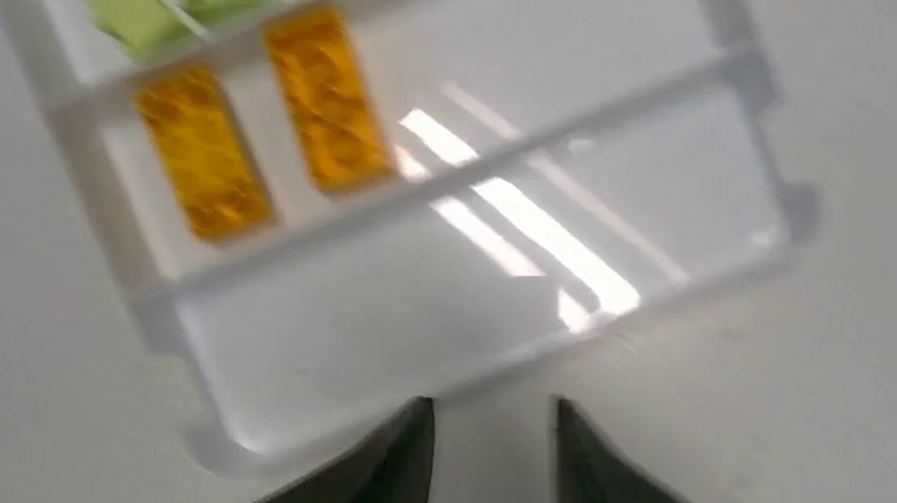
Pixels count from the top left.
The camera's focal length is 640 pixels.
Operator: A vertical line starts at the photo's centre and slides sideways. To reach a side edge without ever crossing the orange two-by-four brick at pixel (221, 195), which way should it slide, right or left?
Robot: right
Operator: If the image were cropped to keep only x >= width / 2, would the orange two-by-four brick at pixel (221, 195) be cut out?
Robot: yes
